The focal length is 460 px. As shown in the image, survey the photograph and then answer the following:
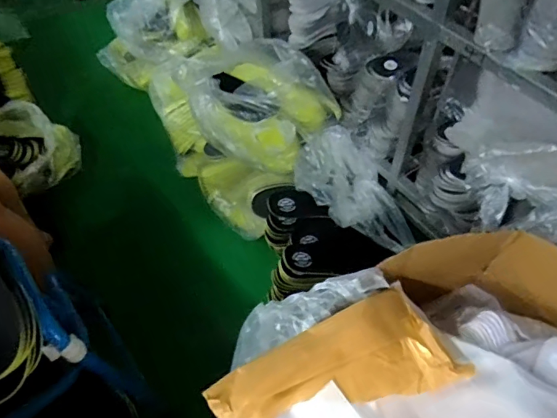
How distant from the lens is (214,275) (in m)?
1.201

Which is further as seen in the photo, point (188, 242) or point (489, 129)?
point (188, 242)

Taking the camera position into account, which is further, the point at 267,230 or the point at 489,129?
the point at 267,230

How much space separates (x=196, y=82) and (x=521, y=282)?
0.770 m

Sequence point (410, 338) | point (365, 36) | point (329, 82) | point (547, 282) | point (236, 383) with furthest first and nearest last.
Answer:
point (329, 82)
point (365, 36)
point (547, 282)
point (410, 338)
point (236, 383)

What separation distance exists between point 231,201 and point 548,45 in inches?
29.17

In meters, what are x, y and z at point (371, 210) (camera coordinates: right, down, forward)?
(0.208, 0.004, 1.040)

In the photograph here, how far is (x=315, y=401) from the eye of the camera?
21.78 inches

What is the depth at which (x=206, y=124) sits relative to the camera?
1096mm

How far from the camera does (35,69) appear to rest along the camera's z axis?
164.4cm

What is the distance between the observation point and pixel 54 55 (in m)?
1.684

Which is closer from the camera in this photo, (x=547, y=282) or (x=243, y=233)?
(x=547, y=282)

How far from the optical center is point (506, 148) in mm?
730

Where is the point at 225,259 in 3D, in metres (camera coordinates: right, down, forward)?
(-0.139, 0.132, 1.203)

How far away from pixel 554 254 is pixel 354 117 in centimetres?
53.8

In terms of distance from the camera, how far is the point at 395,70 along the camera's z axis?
0.990 metres

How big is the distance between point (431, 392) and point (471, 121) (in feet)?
1.489

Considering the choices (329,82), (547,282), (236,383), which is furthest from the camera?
(329,82)

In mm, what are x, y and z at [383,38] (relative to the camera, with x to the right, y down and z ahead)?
(210, -341, 931)

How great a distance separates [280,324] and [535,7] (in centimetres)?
54.6

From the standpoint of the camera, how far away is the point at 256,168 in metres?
1.088

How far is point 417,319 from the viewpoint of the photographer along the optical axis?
652mm

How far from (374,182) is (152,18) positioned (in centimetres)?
81.4
